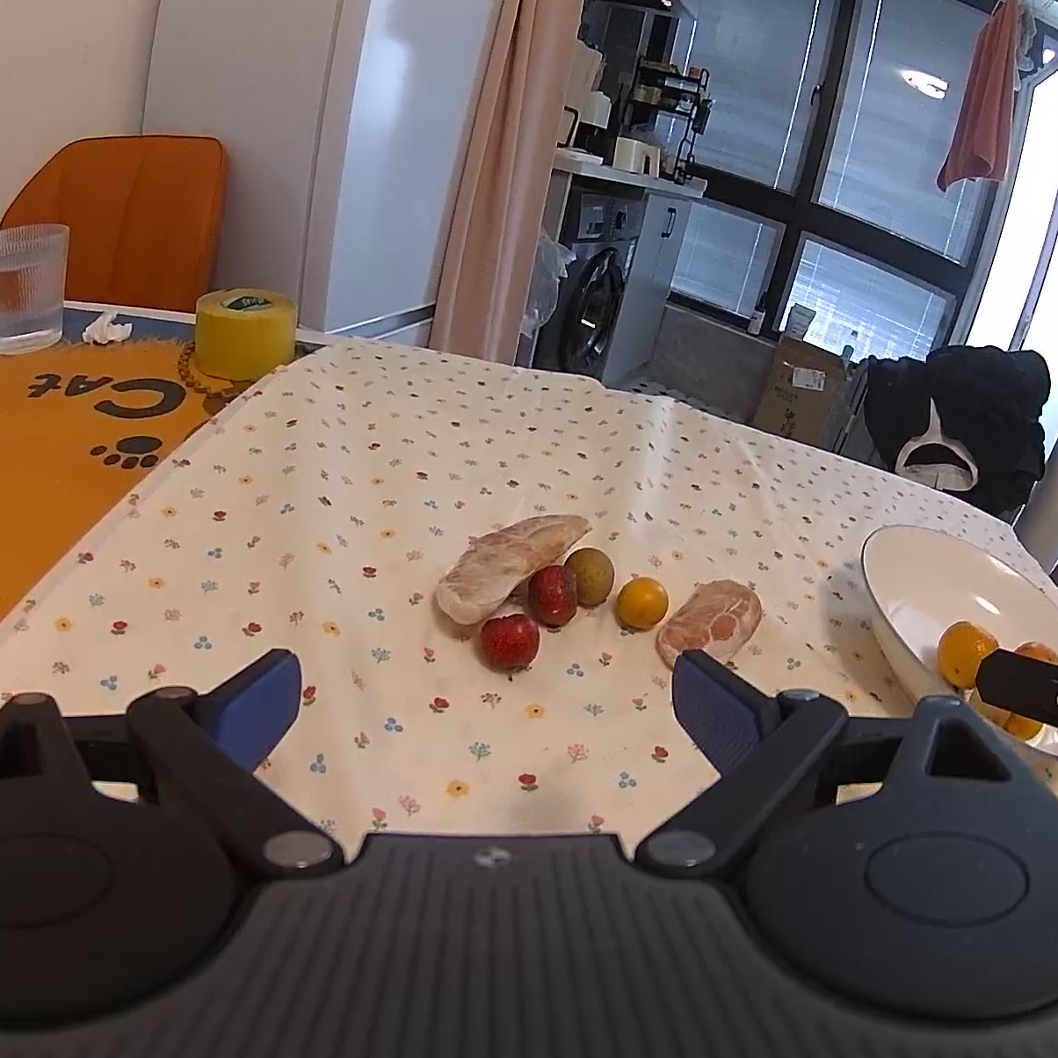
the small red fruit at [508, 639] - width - 0.9 inches
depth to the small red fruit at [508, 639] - 10.0 inches
